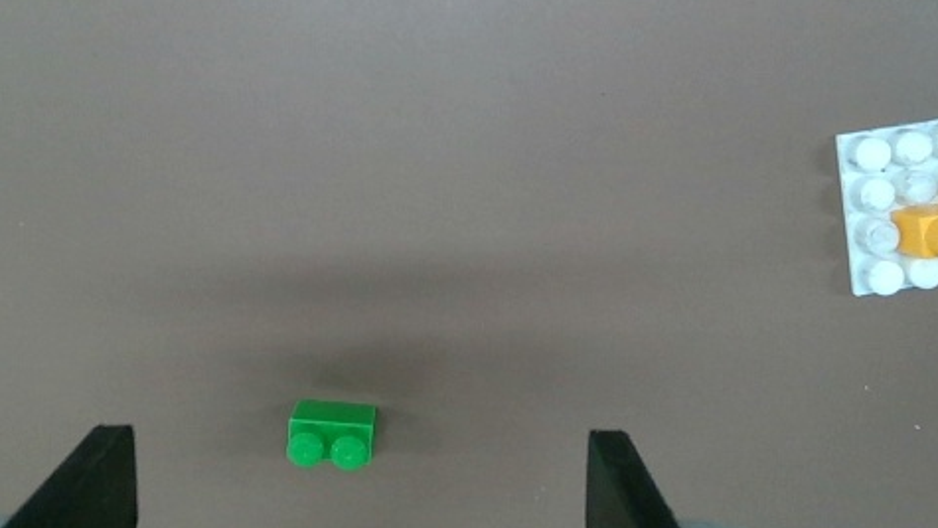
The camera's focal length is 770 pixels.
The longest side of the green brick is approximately 63 millimetres.
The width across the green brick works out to 44 millimetres.
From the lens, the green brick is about 567 millimetres away.
